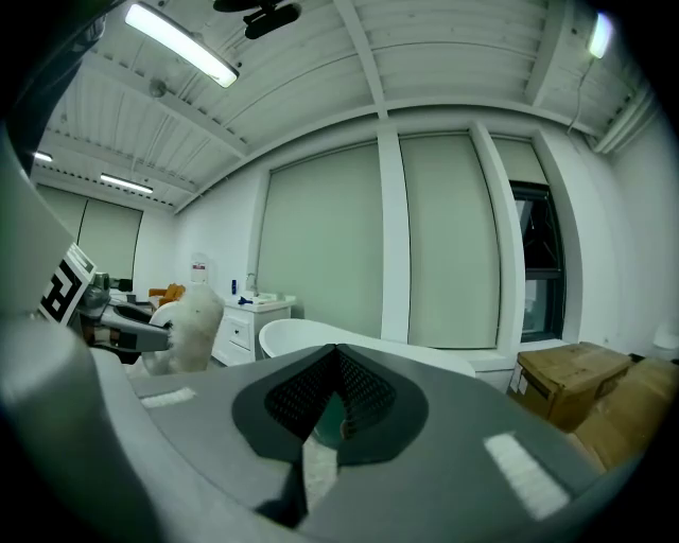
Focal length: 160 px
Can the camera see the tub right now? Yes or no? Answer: yes
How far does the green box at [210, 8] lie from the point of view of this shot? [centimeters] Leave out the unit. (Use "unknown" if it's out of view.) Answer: unknown
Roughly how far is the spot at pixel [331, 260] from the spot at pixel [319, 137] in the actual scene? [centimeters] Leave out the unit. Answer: 136.6
